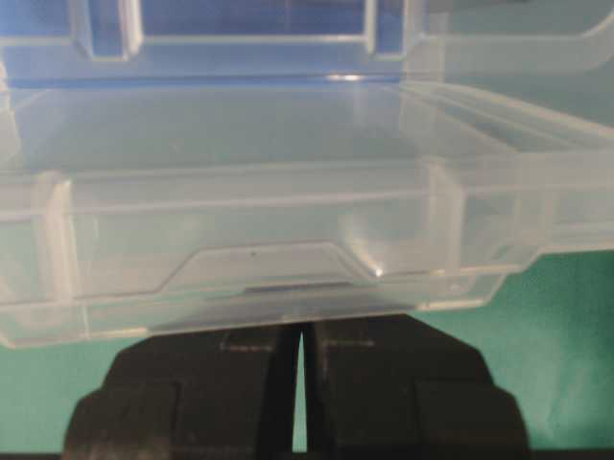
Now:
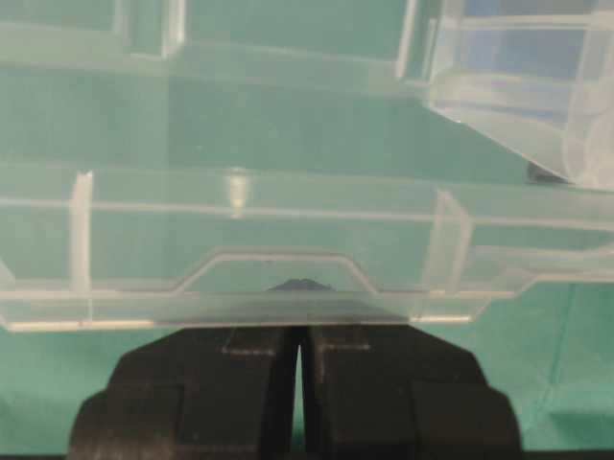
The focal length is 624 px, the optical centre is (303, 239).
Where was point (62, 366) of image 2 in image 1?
out of view
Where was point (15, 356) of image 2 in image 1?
out of view
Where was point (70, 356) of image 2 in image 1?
out of view
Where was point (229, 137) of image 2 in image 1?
out of view
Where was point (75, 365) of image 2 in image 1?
out of view
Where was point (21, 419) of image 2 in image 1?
out of view
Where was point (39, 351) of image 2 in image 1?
out of view
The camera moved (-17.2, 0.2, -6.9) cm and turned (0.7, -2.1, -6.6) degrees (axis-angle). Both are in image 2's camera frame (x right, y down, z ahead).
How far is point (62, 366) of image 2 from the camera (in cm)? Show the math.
Same point in image 1: out of view, so can't triangulate
Depth by eye ≈ 35.8 cm
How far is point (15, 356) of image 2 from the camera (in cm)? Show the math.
Same point in image 1: out of view, so can't triangulate
Depth by eye ≈ 35.5 cm
